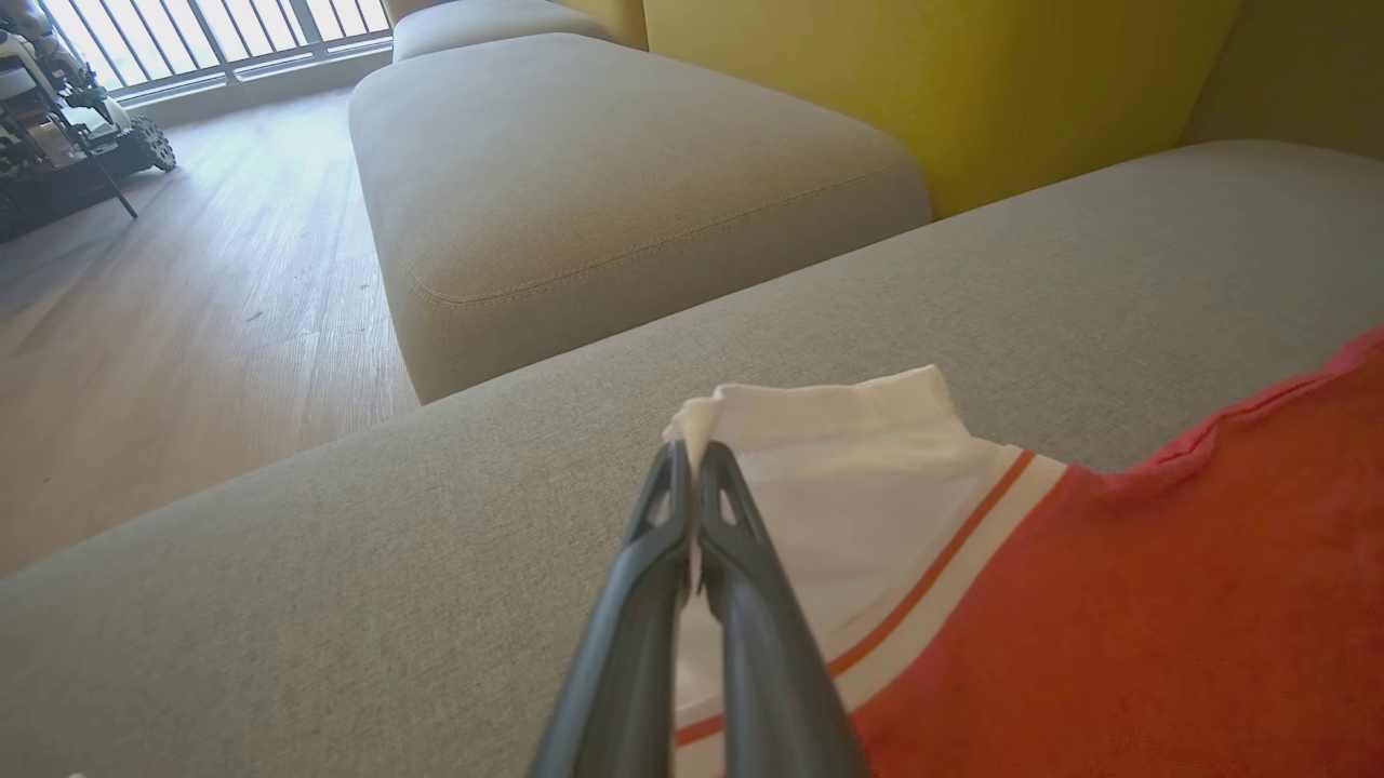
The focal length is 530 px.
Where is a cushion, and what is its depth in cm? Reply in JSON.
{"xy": [602, 185], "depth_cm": 49.3}
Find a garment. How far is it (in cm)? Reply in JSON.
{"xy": [1131, 628], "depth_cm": 15.1}
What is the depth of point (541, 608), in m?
0.177
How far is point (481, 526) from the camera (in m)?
0.206
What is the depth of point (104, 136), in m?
1.616
